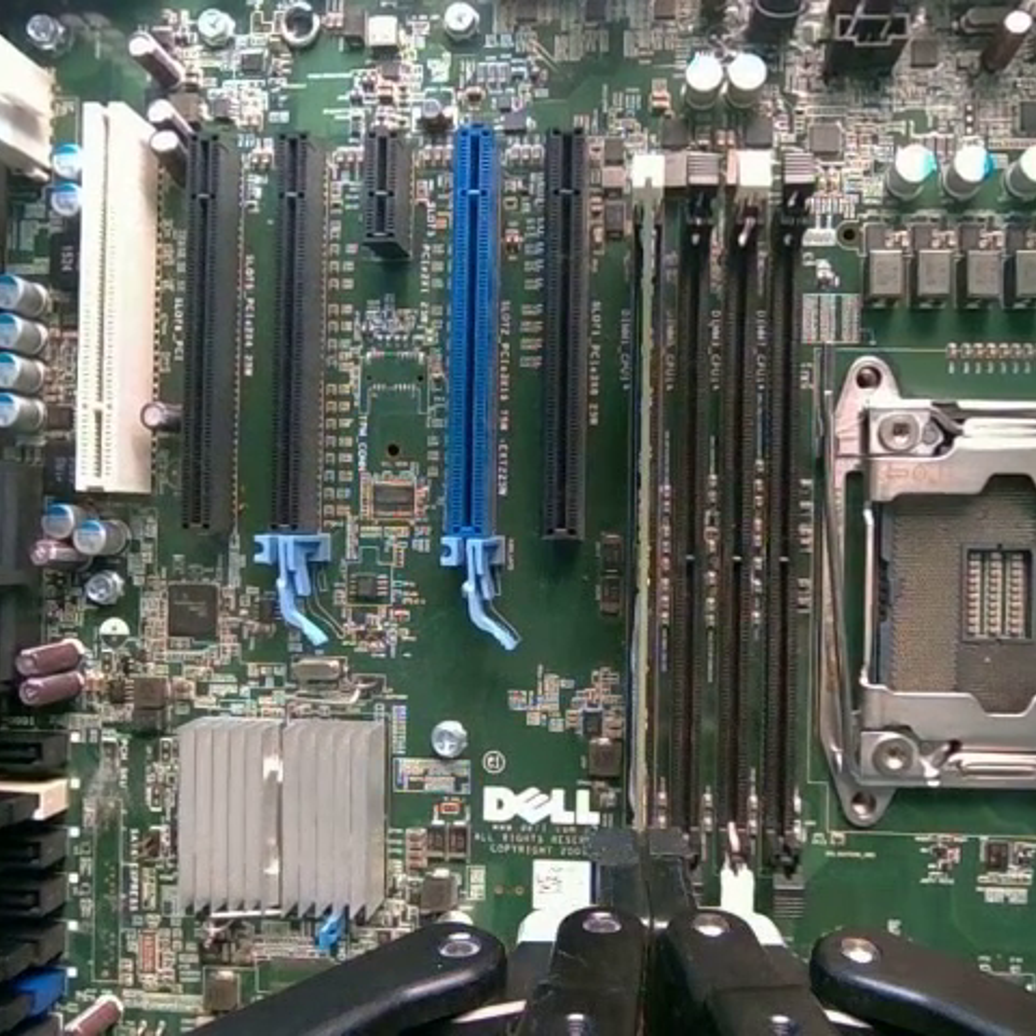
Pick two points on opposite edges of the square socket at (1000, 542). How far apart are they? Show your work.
Real span ≈ 8.4 cm
Opposite edges: (997, 789), (1003, 402)
Apparent span = √((1003 - 997)² + (789 - 402)²) = 387 px
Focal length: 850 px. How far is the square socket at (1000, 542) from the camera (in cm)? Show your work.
Distance from the camera = focal length × real span / apparent span = 850 × 8.4 / 387 = 18.4 cm
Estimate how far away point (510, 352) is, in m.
0.195
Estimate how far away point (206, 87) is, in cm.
20.0
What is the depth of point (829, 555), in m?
0.187
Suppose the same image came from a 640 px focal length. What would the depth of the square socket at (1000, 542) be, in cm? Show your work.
Distance from the camera = focal length × real span / apparent span = 640 × 8.4 / 387 = 13.9 cm
